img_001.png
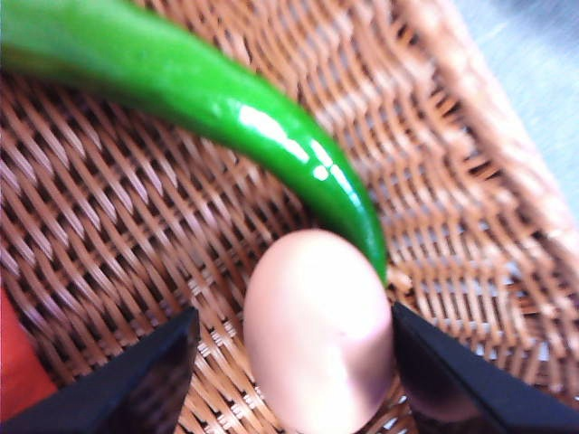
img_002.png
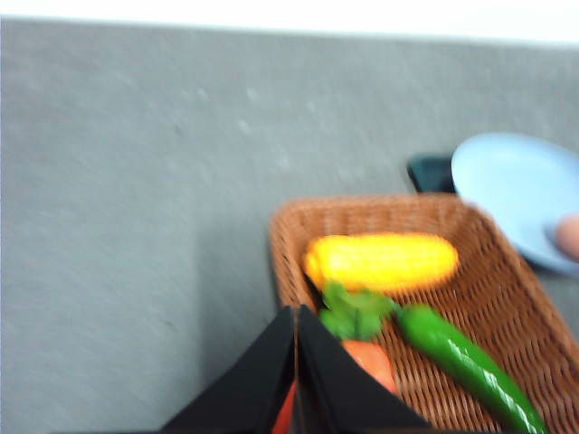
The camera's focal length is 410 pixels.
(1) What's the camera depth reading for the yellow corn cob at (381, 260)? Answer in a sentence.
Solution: The yellow corn cob at (381, 260) appears at a camera distance of 32.0 cm.
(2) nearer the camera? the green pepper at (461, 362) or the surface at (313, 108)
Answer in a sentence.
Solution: When the green pepper at (461, 362) and the surface at (313, 108) are compared by distance to the camera, the closer is the green pepper at (461, 362).
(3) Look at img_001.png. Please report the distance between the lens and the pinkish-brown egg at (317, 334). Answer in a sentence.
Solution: From the lens, the pinkish-brown egg at (317, 334) is about 10.2 cm away.
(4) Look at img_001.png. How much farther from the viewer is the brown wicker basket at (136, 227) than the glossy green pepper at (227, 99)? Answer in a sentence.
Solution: The range offset of the brown wicker basket at (136, 227) beyond the glossy green pepper at (227, 99) is 2.3 cm.
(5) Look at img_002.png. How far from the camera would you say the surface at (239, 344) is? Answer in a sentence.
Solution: From where the picture was taken, the surface at (239, 344) is about 32.2 cm away.
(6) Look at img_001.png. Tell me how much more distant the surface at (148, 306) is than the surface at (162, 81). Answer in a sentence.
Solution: Measured from the camera, the surface at (148, 306) sits behind the surface at (162, 81) by 2.7 cm.
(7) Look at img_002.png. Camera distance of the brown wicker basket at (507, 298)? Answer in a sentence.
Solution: Relative to the camera, the brown wicker basket at (507, 298) sits at a depth of 32.8 cm.
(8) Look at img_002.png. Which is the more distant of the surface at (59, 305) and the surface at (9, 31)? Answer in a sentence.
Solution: Between the surface at (59, 305) and the surface at (9, 31), the more distant from the lens is the surface at (9, 31).
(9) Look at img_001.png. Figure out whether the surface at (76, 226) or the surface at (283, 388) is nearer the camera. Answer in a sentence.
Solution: Of the surface at (283, 388) and the surface at (76, 226), the one in front from the camera's view is the surface at (283, 388).
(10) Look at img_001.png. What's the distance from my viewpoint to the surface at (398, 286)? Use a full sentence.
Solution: The distance from the camera to the surface at (398, 286) comes out to 15.5 cm.
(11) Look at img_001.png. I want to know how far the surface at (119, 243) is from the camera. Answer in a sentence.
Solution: The camera is separated from the surface at (119, 243) by 13.0 cm.
